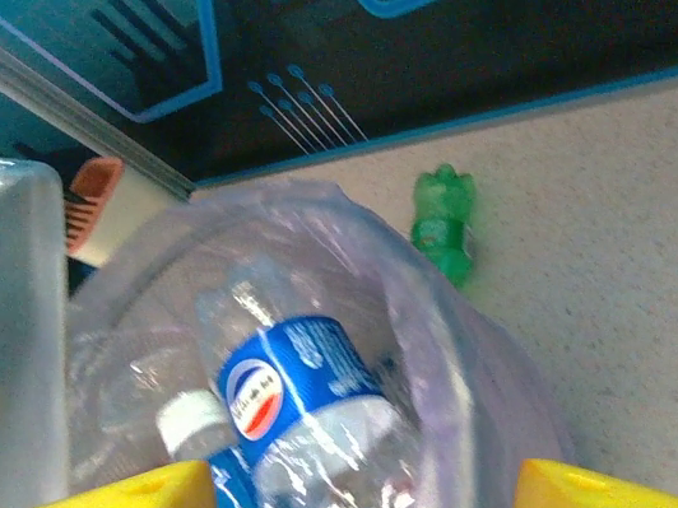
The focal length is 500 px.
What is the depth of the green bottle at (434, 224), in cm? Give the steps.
Actual size ~ 5.0 cm
Edges: (413, 224), (467, 226)
Apparent size = sqrt((467 - 413)**2 + (226 - 224)**2) = 54 px
Distance from the camera = focal length * actual size / apparent size = 500 * 5.0 / 54 = 46.3 cm
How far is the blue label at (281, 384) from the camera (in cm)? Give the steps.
Actual size ~ 5.0 cm
Edges: (231, 412), (351, 346)
Apparent size = sqrt((351 - 231)**2 + (412 - 346)**2) = 137 px
Distance from the camera = focal length * actual size / apparent size = 500 * 5.0 / 137 = 18.2 cm
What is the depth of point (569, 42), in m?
0.47
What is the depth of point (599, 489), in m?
0.08
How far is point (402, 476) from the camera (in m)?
0.16
